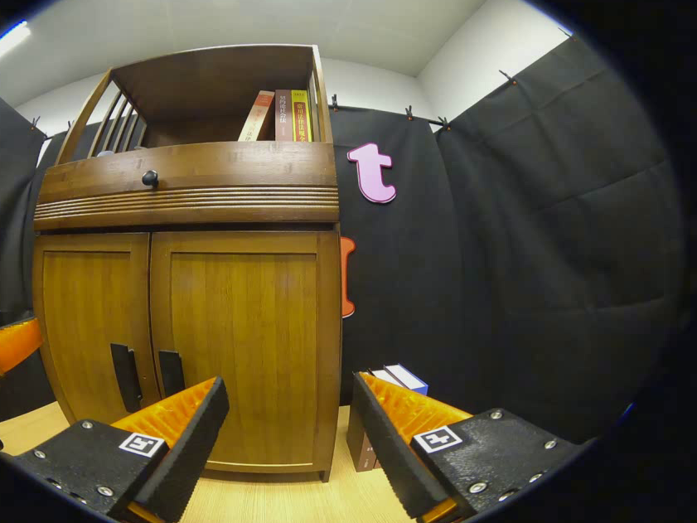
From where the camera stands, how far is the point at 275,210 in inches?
13.85

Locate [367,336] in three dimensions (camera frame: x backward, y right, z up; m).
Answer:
(-0.867, 0.074, -0.286)

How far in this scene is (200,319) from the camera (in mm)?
321

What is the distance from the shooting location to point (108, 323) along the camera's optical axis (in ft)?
0.902

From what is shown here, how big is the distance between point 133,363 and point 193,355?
103 millimetres

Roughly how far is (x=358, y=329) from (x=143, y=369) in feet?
2.198

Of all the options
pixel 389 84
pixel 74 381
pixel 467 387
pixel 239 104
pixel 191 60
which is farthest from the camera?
pixel 389 84

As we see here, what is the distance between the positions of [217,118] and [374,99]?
4.160 feet

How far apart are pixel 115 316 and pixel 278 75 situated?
75.0 centimetres

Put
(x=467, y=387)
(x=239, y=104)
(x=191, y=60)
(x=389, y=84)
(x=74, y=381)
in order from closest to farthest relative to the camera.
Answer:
(x=74, y=381) < (x=191, y=60) < (x=239, y=104) < (x=467, y=387) < (x=389, y=84)

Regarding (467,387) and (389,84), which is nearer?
(467,387)

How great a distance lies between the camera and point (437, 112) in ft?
5.170

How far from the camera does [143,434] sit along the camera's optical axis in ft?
0.193

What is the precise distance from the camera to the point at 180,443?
0.208ft

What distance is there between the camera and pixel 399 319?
90.4 cm

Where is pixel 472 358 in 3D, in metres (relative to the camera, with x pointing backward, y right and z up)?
(-0.927, 0.525, -0.429)

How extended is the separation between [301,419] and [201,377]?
0.571 ft

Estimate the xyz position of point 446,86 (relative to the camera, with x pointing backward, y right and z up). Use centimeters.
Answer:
(-142.2, 81.3, 136.4)

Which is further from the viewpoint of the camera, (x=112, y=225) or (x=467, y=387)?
(x=467, y=387)

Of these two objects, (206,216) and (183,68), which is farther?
(183,68)

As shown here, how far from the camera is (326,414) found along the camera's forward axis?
0.359m

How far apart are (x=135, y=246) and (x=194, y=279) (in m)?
0.114

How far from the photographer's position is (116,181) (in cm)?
28.0
